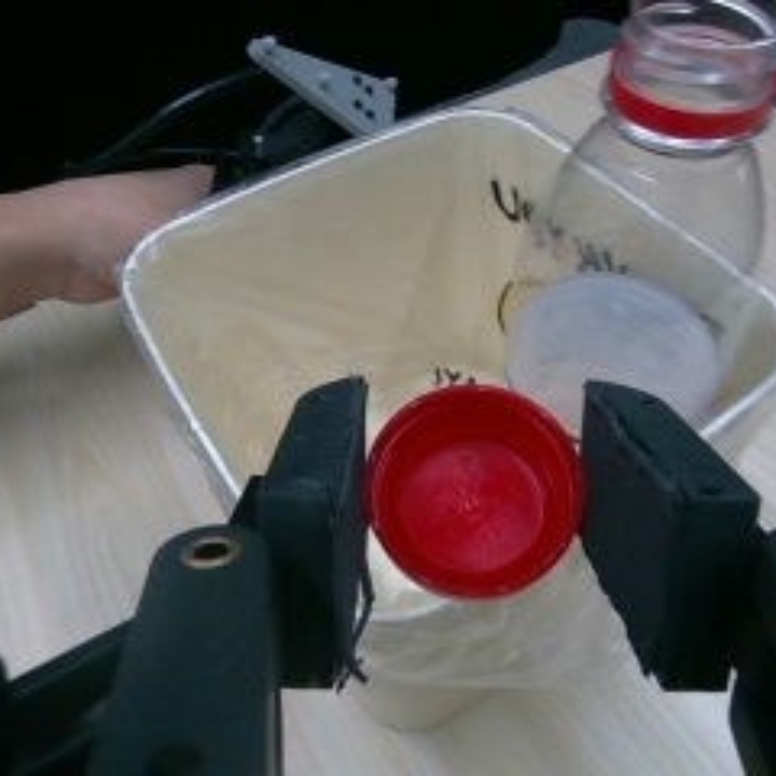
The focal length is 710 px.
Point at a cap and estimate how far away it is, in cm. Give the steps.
Pixel: (473, 489)
Edge pixels: (475, 383), (475, 599)
Apparent span = 599 - 383 = 216 px
Real span ~ 2.9 cm
Depth = focal length * real span / apparent span = 710 * 2.9 / 216 = 9.5 cm
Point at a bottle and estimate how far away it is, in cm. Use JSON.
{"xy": [674, 179], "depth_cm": 13.7}
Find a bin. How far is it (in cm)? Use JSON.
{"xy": [263, 305], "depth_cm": 27.0}
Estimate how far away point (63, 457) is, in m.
0.346
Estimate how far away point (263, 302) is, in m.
0.269
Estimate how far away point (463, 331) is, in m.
0.341
